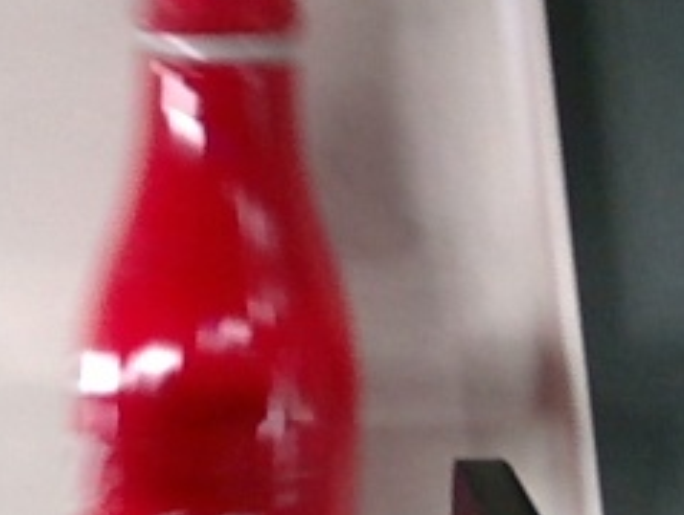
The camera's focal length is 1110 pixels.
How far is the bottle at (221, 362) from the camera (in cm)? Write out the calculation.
Actual size ≈ 5.3 cm
Opposite edges: (79, 362), (354, 362)
Size in the image = 354 - 79 = 275 px
Depth = focal length × actual size / size in the image = 1110 × 5.3 / 275 = 21.4 cm
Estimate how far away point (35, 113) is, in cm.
25.4
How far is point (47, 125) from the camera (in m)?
0.253
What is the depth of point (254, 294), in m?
0.201
